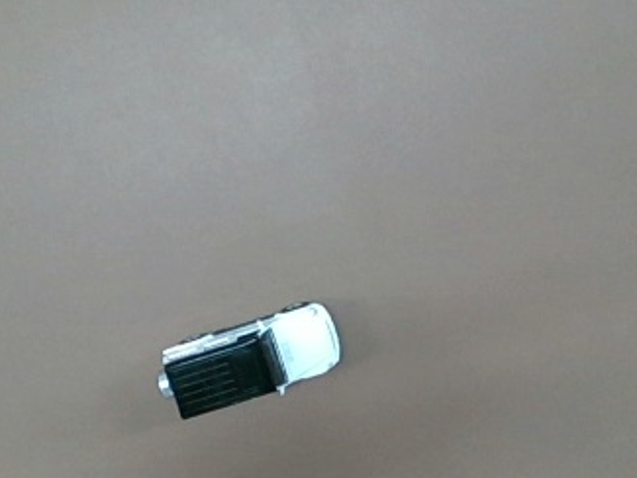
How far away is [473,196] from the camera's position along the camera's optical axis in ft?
1.854

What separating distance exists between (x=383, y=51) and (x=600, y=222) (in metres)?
0.204

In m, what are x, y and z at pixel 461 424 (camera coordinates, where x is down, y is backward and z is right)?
(0.142, -0.579, 0.109)

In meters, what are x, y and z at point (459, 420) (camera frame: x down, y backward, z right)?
(0.139, -0.578, 0.108)

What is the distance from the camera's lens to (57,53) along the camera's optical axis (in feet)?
1.796

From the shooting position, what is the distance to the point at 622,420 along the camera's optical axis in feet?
1.908

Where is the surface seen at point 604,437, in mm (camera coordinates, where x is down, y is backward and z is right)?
(153, -582, 220)

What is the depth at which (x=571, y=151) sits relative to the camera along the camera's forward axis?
0.564 m

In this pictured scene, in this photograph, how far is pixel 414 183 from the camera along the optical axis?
1.847 ft

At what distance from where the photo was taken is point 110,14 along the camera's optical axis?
21.51 inches

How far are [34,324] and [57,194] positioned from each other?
99 mm

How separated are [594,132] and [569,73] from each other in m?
0.047

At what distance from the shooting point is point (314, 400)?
57.4 centimetres

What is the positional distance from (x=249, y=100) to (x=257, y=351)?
7.13 inches

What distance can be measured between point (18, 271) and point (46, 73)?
5.77 inches

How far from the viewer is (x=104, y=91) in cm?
55.0

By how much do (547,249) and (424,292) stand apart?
9.7 cm

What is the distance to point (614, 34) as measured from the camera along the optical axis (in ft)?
1.833
